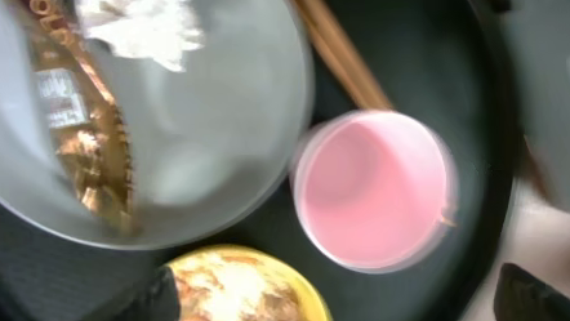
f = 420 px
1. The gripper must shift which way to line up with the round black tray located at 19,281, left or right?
Left.
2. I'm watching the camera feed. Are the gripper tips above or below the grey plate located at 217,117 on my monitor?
Below.
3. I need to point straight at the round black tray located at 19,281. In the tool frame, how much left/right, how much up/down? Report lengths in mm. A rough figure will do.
Left by 181 mm, then down by 103 mm.
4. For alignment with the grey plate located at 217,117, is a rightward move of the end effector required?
No.
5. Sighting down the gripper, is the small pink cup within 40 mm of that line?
No.
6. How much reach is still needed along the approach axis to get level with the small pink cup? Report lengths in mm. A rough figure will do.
Around 158 mm.
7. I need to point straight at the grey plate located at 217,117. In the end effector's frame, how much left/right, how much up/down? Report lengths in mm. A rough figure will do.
Left by 75 mm, then down by 29 mm.
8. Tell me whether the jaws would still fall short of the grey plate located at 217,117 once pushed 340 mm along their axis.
No.
